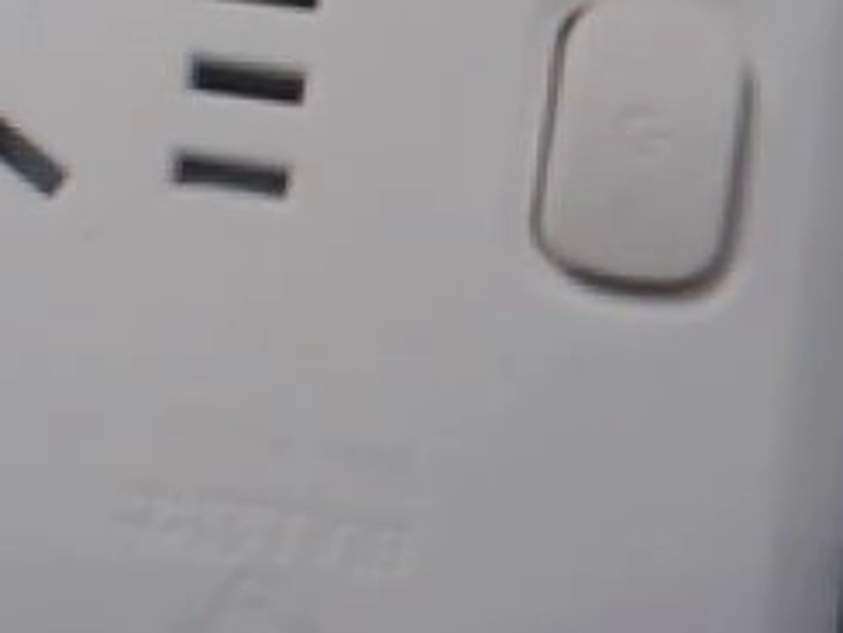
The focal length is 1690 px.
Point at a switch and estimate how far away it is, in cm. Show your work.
Position in the image: (648, 122)
Endpoints: (548, 123), (742, 150)
Span in pixels = sqrt((742 - 548)**2 + (150 - 123)**2) = 196 px
Actual span ~ 1.2 cm
Depth = focal length * actual span / span in pixels = 1690 * 1.2 / 196 = 10.3 cm
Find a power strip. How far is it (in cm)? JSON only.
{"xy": [294, 459], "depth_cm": 10.2}
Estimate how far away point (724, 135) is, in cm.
10.3
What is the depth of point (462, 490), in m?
0.101
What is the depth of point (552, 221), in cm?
10.3
